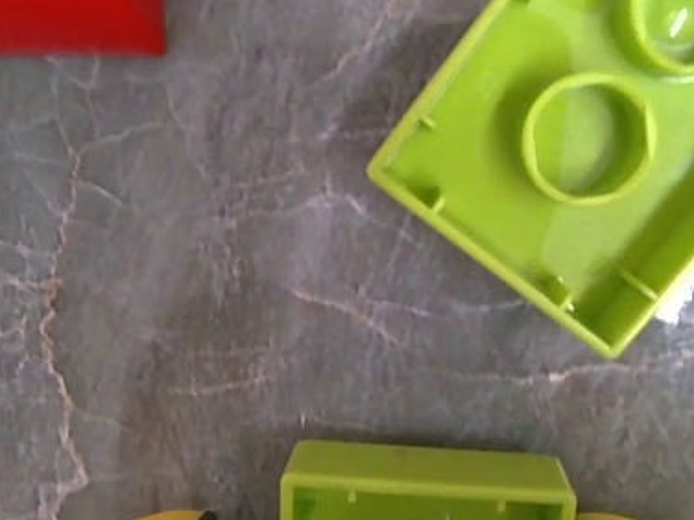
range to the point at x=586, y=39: 7.2 centimeters
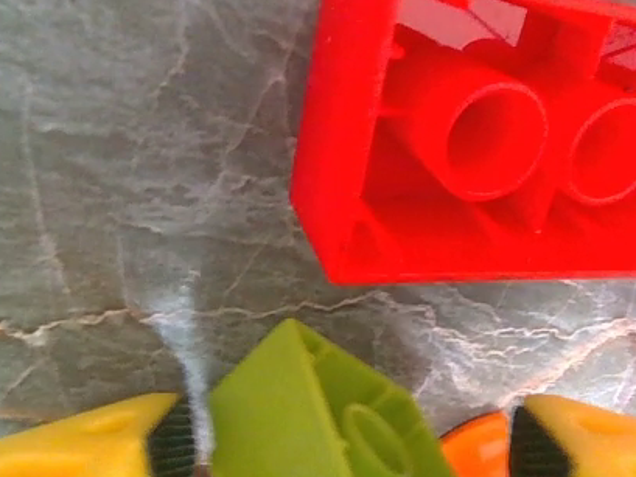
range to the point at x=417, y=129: 6.1 centimeters
